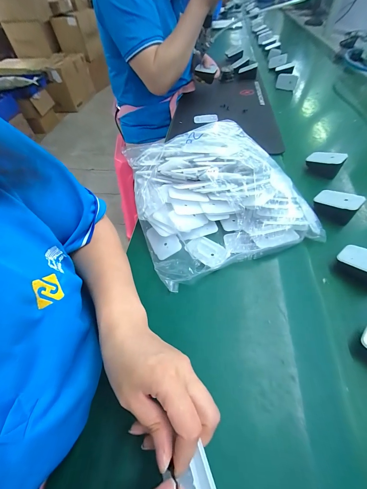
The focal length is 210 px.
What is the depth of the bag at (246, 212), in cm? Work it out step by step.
Endpoints: (153, 268), (314, 212)
Real size ≈ 31.0 cm
Apparent size = √((314 − 153)² + (268 − 212)²) = 170 px
Depth = focal length × real size ÷ apparent size = 210 × 31.0 ÷ 170 = 38.3 cm
